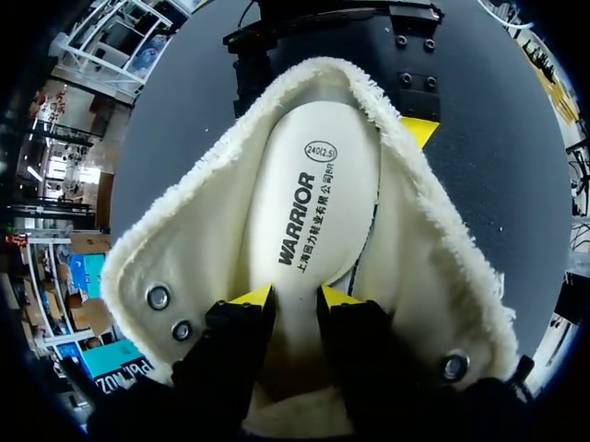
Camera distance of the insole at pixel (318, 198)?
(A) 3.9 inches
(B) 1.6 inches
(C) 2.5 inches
(A)
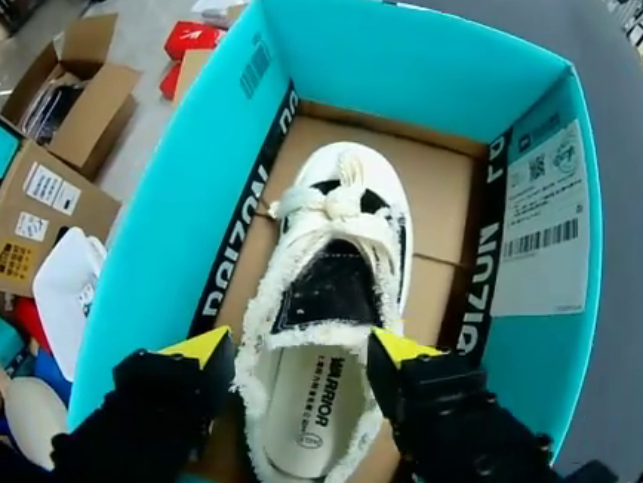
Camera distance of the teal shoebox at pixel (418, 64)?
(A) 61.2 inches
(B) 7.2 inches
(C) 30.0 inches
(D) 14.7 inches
(B)
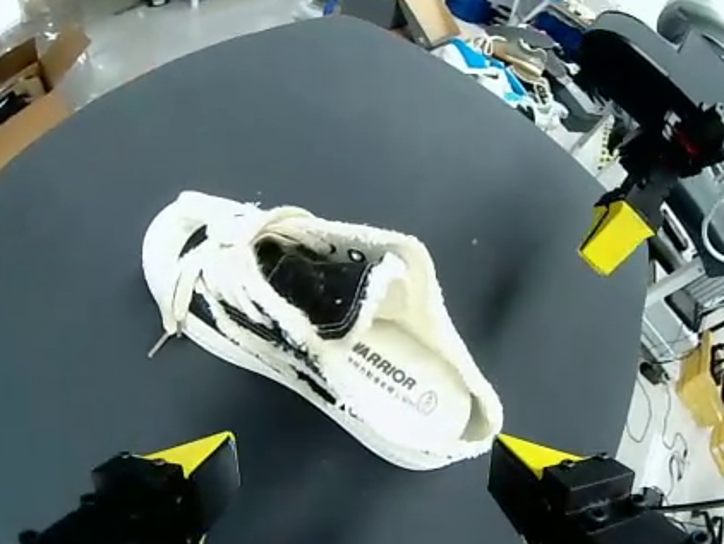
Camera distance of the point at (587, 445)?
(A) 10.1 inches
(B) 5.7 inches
(A)
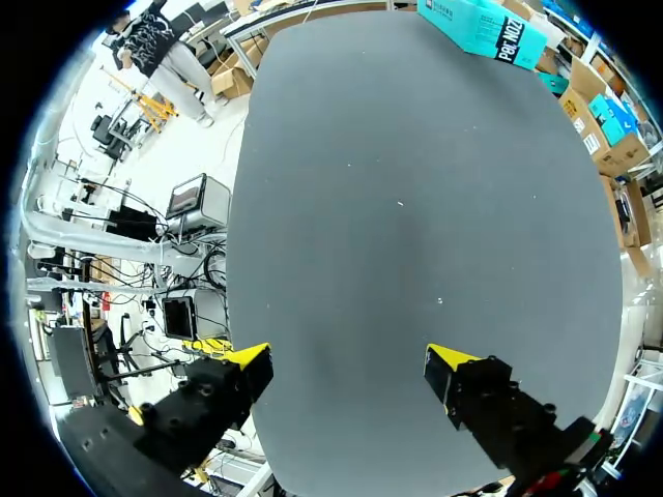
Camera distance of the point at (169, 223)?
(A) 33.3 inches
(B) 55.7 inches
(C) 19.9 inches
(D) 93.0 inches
(A)
